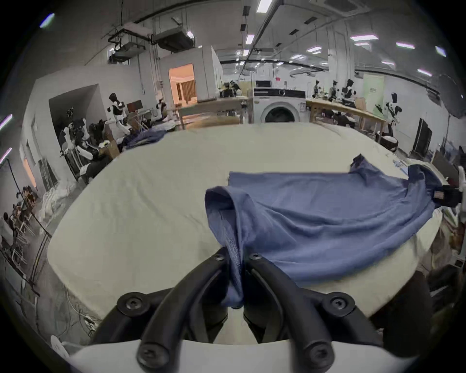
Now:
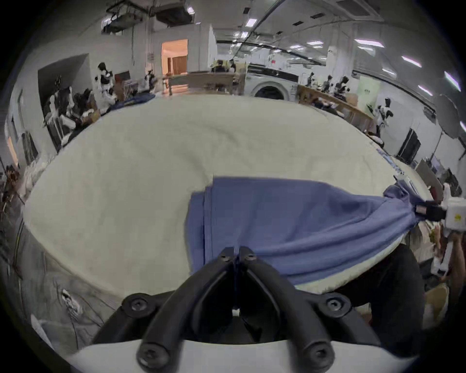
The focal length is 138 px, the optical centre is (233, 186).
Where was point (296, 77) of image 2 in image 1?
[303, 92]
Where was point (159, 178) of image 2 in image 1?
[178, 249]
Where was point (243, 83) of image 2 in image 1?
[252, 106]
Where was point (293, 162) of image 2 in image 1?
hidden
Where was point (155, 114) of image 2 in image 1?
[168, 159]
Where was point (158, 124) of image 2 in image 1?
[171, 175]
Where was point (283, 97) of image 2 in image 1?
[293, 117]
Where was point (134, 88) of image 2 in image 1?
[148, 117]
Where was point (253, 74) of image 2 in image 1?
[260, 97]
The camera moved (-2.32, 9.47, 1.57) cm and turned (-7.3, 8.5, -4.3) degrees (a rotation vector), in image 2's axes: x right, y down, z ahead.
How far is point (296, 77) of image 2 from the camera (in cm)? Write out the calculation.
In image 1: (303, 92)
Lens distortion: too large to triangulate
Depth by eye ≈ 107.8 cm
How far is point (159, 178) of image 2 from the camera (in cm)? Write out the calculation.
In image 1: (178, 249)
Lens distortion: too large to triangulate
Depth by eye ≈ 21.4 cm
